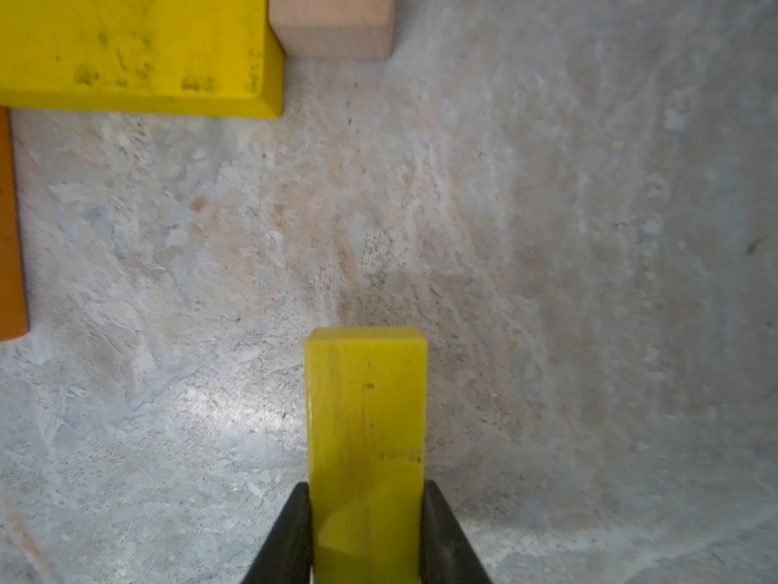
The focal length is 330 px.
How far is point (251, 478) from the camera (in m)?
0.12
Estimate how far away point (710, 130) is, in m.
0.09
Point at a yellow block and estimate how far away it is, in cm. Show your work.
Location: (366, 366)
Opposite edges: (309, 455), (423, 455)
Apparent size = 423 − 309 = 114 px
Actual size ≈ 2.8 cm
Depth = focal length × actual size / apparent size = 330 × 2.8 / 114 = 8.1 cm
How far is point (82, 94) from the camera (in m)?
0.09
